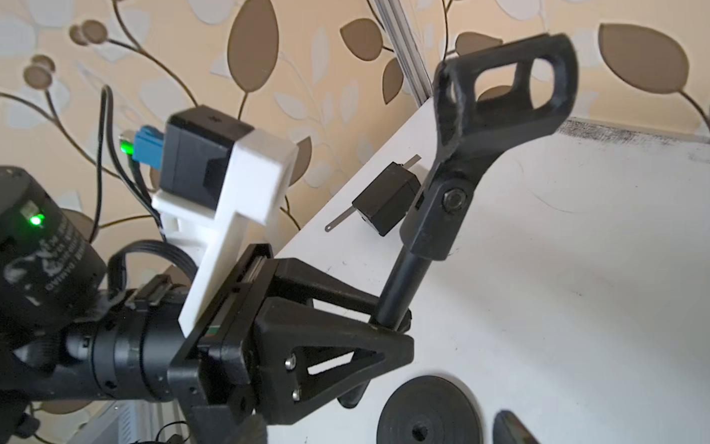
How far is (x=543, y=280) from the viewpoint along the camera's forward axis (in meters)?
0.371

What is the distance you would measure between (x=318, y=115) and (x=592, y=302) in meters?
0.552

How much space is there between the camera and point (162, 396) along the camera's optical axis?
18.5 centimetres

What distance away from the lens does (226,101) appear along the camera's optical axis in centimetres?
60.6

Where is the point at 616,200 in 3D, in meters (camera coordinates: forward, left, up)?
(0.383, -0.311, 0.024)

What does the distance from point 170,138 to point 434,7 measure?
1.911ft

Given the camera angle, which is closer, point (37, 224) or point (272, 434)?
point (37, 224)

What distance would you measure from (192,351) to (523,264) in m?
0.370

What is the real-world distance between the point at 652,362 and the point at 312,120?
61.8cm

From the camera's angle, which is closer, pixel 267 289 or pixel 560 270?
pixel 267 289

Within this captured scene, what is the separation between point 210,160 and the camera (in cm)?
14.6

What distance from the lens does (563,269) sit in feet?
1.205

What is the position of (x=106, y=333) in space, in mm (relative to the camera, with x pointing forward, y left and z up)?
(185, 133, -56)

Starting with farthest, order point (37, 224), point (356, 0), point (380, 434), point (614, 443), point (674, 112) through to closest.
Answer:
point (356, 0)
point (674, 112)
point (380, 434)
point (614, 443)
point (37, 224)

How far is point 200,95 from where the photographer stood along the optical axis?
0.586 m

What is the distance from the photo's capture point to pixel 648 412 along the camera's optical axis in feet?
0.847

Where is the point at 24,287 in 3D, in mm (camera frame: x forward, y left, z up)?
(164, 154, -29)

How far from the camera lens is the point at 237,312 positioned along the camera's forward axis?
0.171 m

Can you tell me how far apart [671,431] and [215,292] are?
1.155 ft

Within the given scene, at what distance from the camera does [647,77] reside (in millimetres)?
392

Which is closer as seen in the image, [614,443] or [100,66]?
[614,443]

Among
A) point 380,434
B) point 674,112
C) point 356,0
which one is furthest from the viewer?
point 356,0

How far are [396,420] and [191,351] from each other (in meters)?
0.267
